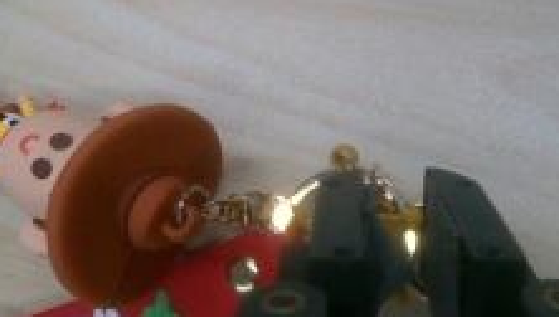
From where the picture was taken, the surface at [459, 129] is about 0.11 meters away.
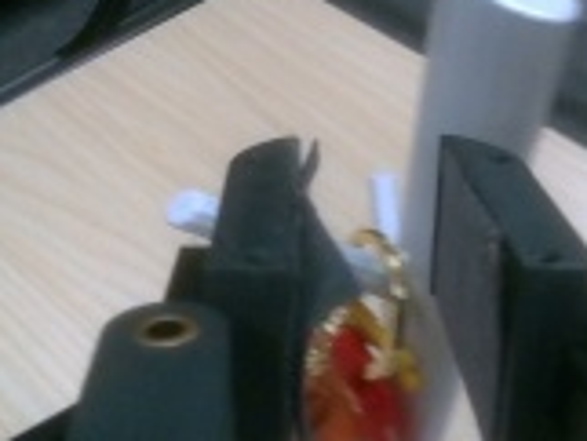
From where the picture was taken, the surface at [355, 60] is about 0.51 meters away.
